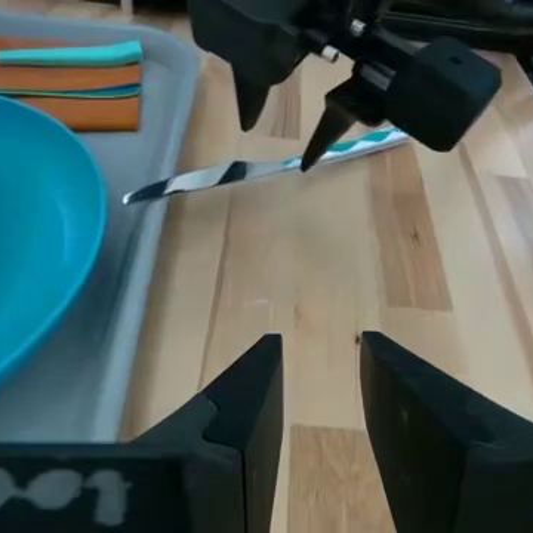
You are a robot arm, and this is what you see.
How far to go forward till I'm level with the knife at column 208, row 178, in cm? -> That'd be 21.1 cm.
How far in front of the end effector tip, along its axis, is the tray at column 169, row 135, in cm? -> About 23.8 cm along the axis.
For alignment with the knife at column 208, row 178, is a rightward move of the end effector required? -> No.
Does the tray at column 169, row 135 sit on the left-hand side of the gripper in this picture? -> Yes.
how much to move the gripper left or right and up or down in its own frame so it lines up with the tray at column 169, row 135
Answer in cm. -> It's 8.8 cm left and 3.1 cm up.
